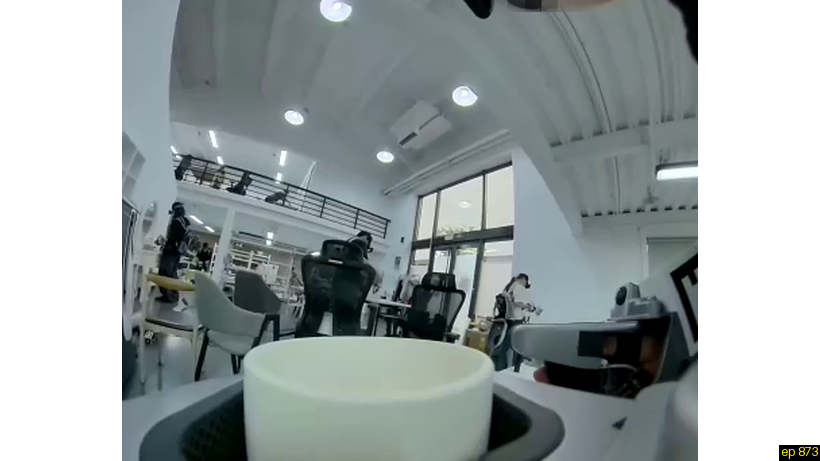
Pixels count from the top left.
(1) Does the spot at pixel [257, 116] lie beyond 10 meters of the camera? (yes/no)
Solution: No
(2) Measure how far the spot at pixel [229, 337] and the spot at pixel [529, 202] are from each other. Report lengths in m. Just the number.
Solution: 4.84
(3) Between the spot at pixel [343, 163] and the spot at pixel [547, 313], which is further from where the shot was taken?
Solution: spot at pixel [343, 163]
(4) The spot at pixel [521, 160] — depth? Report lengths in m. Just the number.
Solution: 4.47
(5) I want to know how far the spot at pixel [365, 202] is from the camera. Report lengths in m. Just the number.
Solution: 7.02
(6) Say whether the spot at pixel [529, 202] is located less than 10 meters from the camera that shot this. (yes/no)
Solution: Yes
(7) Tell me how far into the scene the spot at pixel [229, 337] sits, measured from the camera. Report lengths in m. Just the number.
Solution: 0.65
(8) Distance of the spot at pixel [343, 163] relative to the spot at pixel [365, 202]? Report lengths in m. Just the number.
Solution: 1.50
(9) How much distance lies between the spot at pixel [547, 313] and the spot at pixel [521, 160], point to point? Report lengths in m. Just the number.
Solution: 3.16
